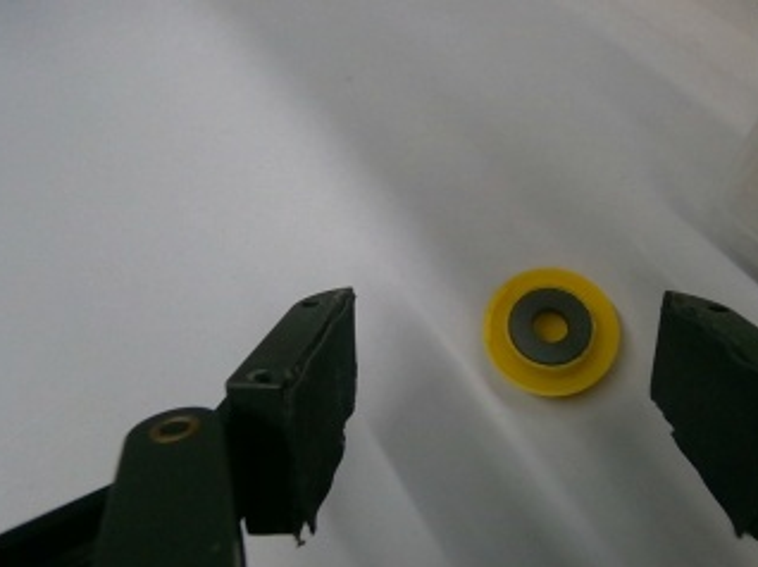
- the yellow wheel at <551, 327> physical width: 2.9cm.
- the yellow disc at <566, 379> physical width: 2.9cm.
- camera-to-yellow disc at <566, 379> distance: 11.0cm.
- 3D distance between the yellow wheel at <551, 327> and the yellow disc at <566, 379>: 1.2cm.
